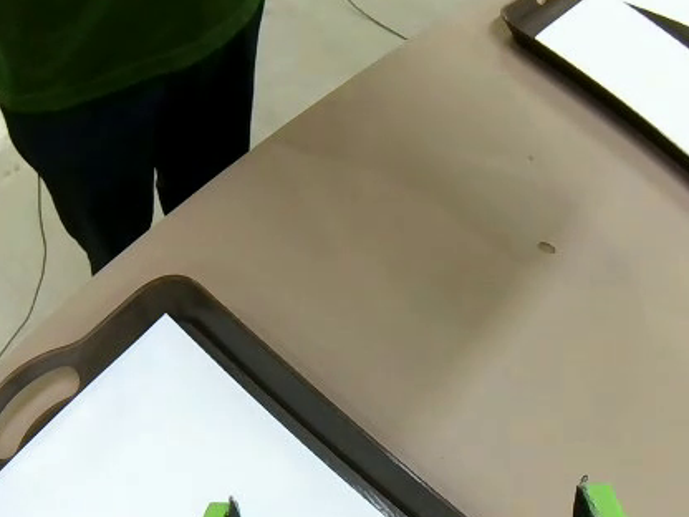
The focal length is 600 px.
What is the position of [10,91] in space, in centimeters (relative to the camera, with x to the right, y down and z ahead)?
(-34.1, -17.7, 53.4)

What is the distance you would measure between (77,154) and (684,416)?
675 mm

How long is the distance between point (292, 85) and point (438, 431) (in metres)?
1.519

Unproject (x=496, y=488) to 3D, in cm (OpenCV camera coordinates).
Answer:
(10.5, 15.8, 38.5)

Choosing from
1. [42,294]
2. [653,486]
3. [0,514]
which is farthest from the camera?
[42,294]

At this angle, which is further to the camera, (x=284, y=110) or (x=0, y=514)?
(x=284, y=110)

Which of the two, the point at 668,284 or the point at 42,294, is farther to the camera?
the point at 42,294

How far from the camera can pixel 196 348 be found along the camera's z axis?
1.310 ft

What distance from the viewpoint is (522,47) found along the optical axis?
626 millimetres

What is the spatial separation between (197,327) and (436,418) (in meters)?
0.178

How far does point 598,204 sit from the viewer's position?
0.528 meters

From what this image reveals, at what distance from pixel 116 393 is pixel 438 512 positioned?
0.229m

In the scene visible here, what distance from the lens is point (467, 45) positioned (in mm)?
614

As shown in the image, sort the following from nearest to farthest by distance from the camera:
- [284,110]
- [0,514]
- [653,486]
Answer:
[0,514], [653,486], [284,110]

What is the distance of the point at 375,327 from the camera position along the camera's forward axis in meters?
0.435

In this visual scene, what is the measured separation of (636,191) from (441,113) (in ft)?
0.688

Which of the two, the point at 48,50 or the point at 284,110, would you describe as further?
the point at 284,110

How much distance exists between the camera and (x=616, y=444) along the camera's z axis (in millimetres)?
412

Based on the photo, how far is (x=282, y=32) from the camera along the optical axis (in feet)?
6.148

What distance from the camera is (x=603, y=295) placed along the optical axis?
0.478 meters

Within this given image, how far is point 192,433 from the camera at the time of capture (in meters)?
0.372

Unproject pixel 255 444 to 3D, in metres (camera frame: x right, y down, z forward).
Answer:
(-0.059, 0.120, 0.375)

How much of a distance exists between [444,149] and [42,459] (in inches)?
16.26
